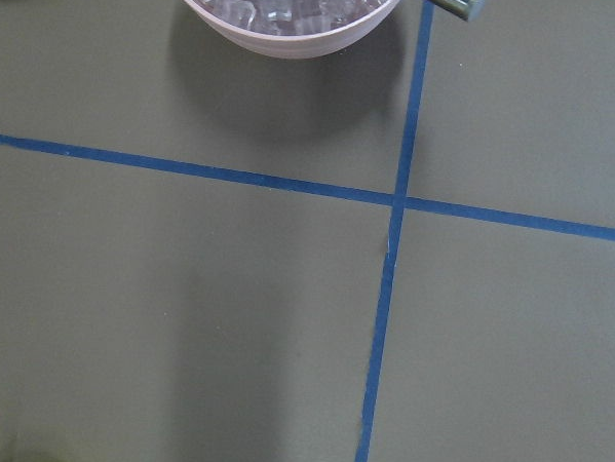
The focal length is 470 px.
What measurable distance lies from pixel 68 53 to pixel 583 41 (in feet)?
1.463

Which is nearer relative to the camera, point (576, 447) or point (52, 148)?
point (576, 447)

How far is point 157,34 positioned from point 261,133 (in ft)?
0.422

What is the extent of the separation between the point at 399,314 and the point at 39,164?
33.2 cm

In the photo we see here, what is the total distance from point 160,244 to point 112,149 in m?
0.093

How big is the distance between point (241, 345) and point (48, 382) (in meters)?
0.163

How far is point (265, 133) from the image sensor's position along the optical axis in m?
0.405

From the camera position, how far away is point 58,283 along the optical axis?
39.8 cm

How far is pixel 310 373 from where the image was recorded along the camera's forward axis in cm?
38.6

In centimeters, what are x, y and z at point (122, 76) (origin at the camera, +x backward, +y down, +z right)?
(-41.3, -13.5, -16.1)

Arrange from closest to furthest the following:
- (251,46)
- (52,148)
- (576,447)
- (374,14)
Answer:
1. (374,14)
2. (251,46)
3. (576,447)
4. (52,148)

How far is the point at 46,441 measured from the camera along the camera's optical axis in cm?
38.7

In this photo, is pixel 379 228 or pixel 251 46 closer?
pixel 251 46

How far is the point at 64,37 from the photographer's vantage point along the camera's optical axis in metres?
0.418

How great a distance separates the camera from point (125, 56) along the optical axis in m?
0.415

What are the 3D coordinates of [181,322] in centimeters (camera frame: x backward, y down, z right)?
(-39.3, 7.6, -10.5)

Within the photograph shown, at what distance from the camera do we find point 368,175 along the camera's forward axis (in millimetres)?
399

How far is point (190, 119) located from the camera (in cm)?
40.8

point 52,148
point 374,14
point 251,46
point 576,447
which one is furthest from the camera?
point 52,148

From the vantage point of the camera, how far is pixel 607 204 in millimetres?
392

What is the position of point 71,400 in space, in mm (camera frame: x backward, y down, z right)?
(-389, 140, -195)

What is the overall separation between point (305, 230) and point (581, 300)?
9.12 inches

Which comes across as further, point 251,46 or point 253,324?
point 253,324
